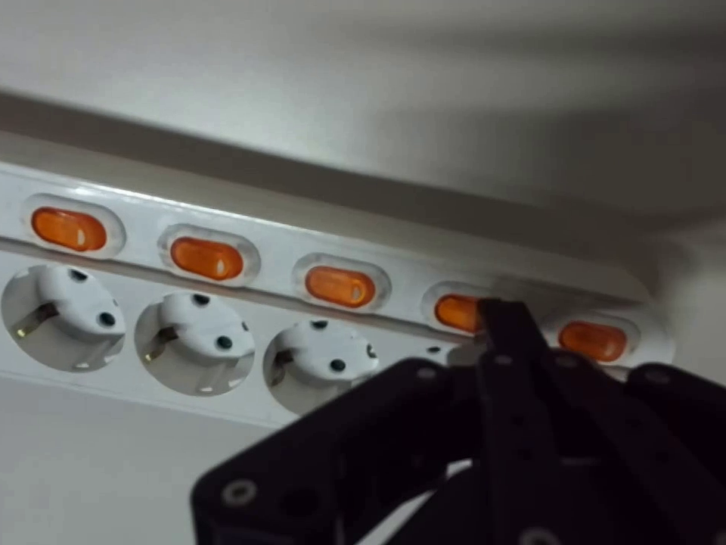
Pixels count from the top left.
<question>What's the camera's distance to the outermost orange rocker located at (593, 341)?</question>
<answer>0.167 meters</answer>
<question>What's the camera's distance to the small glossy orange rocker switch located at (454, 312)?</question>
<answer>0.167 meters</answer>
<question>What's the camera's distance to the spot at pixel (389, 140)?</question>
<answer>0.189 meters</answer>
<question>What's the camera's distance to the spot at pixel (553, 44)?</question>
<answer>0.174 meters</answer>
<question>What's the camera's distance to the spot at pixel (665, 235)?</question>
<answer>0.196 meters</answer>
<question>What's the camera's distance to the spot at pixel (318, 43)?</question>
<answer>0.179 meters</answer>
